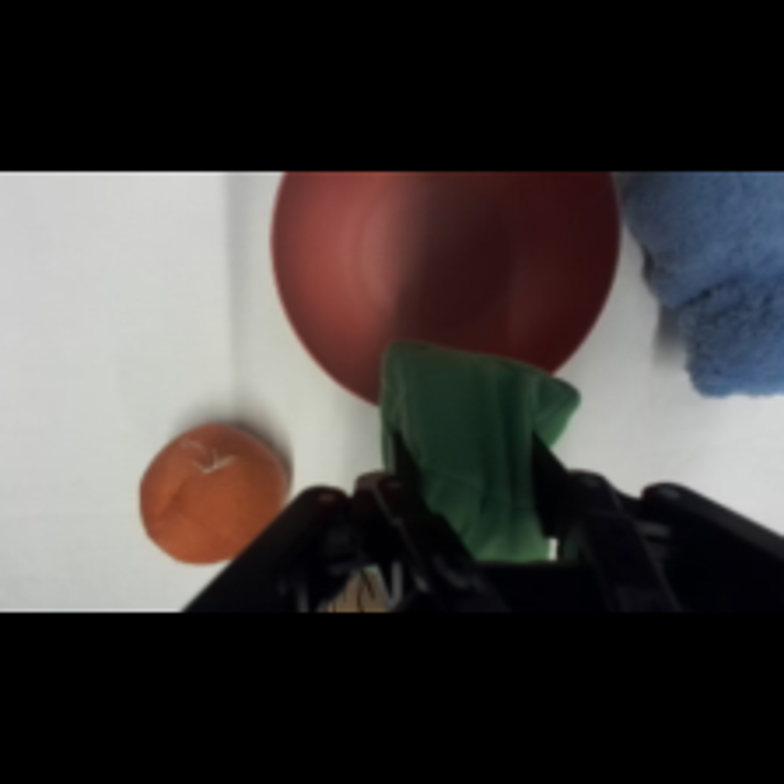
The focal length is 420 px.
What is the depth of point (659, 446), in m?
0.297
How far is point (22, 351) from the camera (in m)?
0.313
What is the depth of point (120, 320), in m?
0.301
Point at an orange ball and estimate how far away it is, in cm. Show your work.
Location: (215, 491)
Edges: (160, 545), (261, 443)
Span in pixels = sqrt((261 - 160)^2 + (545 - 443)^2) = 144 px
Actual span ≈ 8.8 cm
Distance = focal length * actual span / span in pixels = 420 * 8.8 / 144 = 25.7 cm
